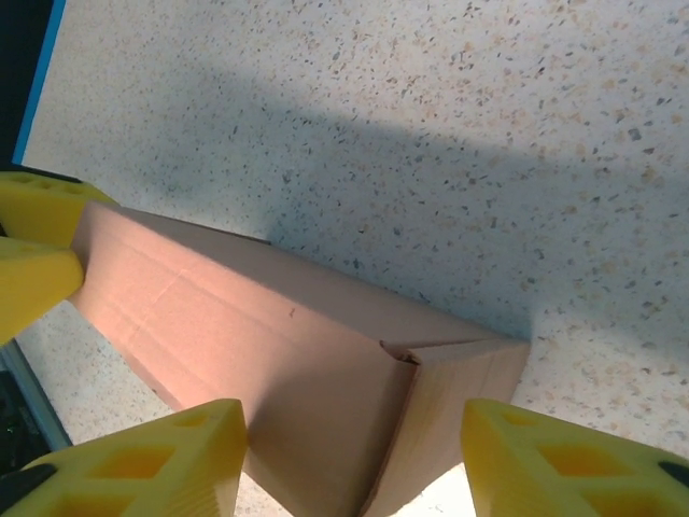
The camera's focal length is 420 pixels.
In this image, the surface at (334, 46) is behind the surface at (216, 271) by roughly 12 centimeters.
The distance from the camera to the surface at (269, 41) comes out to 27 centimeters.
The distance from the camera to the surface at (140, 180) comes out to 34 centimeters.
Given the surface at (331, 389) and the surface at (319, 291), the farther one from the lens is the surface at (319, 291).
The vector from the surface at (140, 180) to the surface at (269, 41) has a length of 16 centimeters.
Straight-line distance, the surface at (334, 46) to the surface at (331, 389): 21 centimeters.
The depth of the surface at (528, 321) is 16 centimeters.
